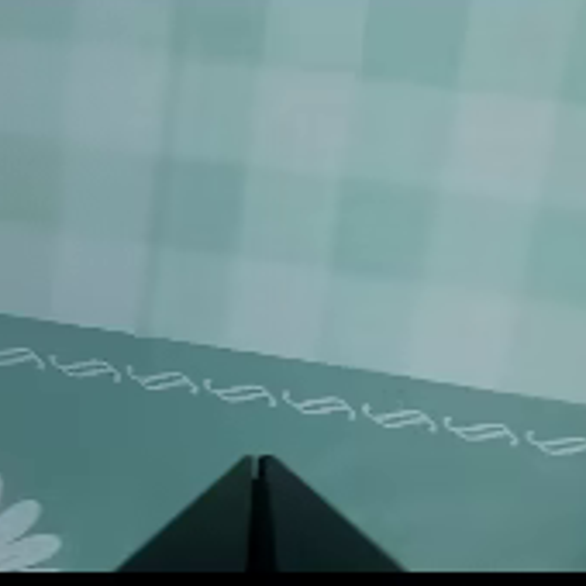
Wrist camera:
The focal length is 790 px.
[request] What's the length of the vector from the spot at pixel (463, 263) to the spot at pixel (277, 470)? Use cm.
[reply] 19.4 cm.
[request] closer to camera: the spot at pixel (277, 470) or the spot at pixel (325, 84)?
[reply] The spot at pixel (277, 470).
[request] Depth to the spot at pixel (463, 263), please. Use cm.
[reply] 35.2 cm.
[request] Compute the depth of the spot at pixel (256, 484) in camera coordinates. Use cm.
[reply] 17.3 cm.
